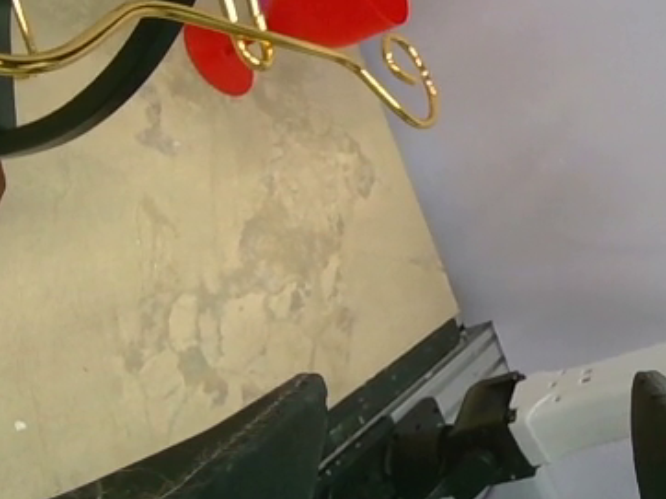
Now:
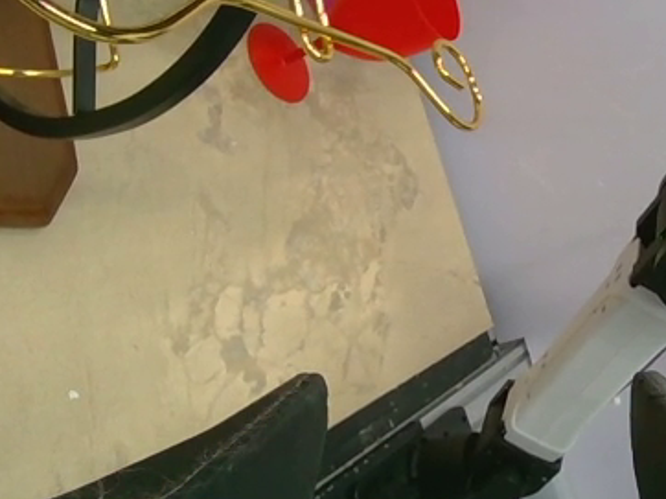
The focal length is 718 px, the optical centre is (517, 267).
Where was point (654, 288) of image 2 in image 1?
moved
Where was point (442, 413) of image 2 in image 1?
[413, 405]
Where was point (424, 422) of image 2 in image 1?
[394, 417]
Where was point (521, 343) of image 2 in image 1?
[488, 326]
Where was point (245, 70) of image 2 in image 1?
[183, 65]
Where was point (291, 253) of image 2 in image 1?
[246, 254]
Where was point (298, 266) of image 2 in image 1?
[254, 267]
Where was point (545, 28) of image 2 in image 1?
[496, 4]
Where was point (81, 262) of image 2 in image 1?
[18, 283]
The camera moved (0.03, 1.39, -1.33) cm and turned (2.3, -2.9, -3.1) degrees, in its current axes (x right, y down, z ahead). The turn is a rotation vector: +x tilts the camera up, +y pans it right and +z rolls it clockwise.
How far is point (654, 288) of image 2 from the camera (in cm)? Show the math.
Match in image 1: it moved, so can't triangulate
Estimated depth ≈ 43.3 cm
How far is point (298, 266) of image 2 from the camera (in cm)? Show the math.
Match in image 1: (254, 267)
Lens distortion: small
Without the rotation = (254, 267) rotated by (-2.3, 2.9, 3.1) degrees = (294, 283)
Parallax in y = 283 - 266 = 17 px
Pixels from centre = 283 - 267 = 16 px
Depth = (focal length × move down - pixels from centre × move ahead) / parallax = (718 × 1.39 - 16 × (-1.33)) / 17 = (998.02 - (-21.28)) / 17 = 1019.3 / 17 = 60.0 cm
